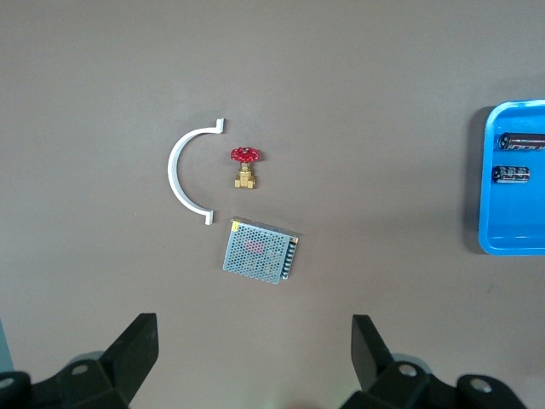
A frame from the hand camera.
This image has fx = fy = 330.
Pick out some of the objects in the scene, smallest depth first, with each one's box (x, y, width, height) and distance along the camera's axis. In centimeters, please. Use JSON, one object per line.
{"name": "black cylindrical capacitor", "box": [499, 133, 46, 17], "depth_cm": 54.8}
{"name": "black cylindrical capacitor", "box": [492, 165, 39, 18], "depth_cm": 56.0}
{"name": "brass valve with red handle", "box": [231, 147, 29, 42], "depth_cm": 58.0}
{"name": "blue plastic tray", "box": [479, 100, 66, 156], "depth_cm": 59.5}
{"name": "metal power supply", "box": [223, 217, 76, 67], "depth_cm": 61.9}
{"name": "white curved plastic bracket", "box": [168, 118, 56, 107], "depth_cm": 62.9}

